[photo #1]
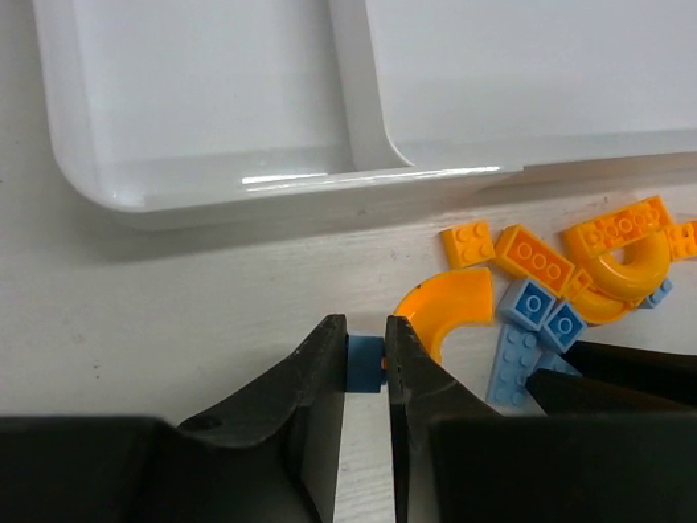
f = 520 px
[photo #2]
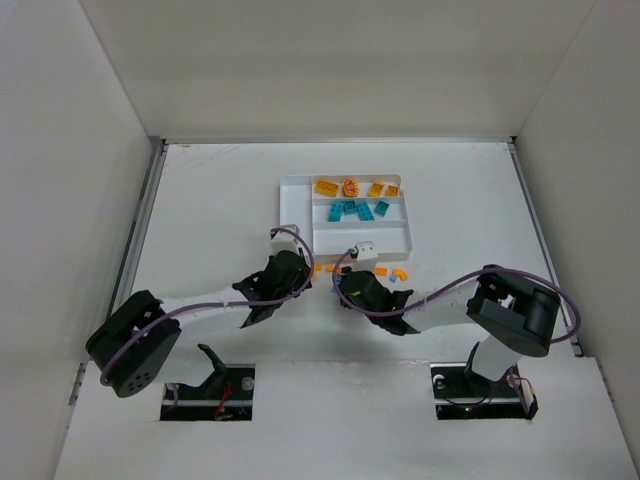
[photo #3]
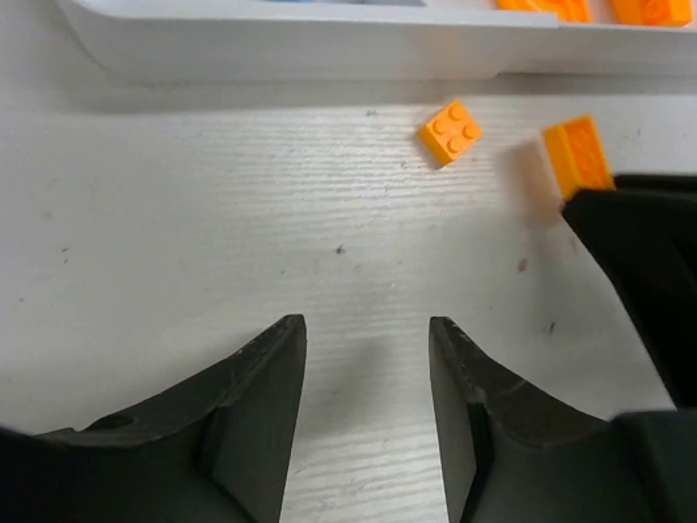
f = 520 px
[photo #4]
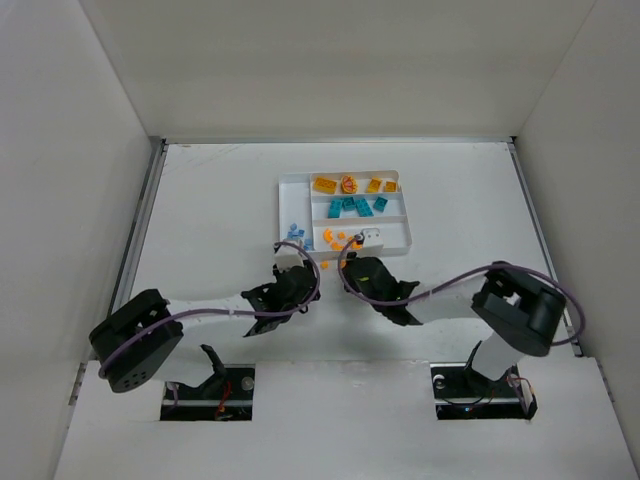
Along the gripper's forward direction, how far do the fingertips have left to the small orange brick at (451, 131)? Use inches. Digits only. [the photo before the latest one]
2.6
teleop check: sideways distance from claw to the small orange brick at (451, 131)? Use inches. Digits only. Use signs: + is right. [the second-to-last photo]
+1.0
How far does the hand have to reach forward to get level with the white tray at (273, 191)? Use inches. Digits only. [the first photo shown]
1.0
